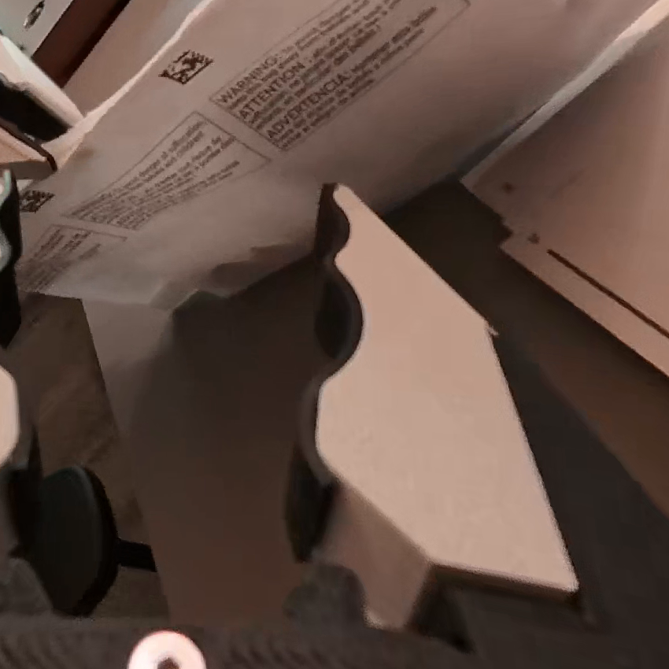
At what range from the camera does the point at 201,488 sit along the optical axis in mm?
252

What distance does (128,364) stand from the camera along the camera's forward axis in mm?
301

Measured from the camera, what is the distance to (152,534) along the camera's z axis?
25.8cm

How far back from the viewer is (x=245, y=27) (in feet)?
0.405

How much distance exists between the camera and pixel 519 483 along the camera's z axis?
8.0 cm

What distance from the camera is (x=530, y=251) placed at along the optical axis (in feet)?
0.678
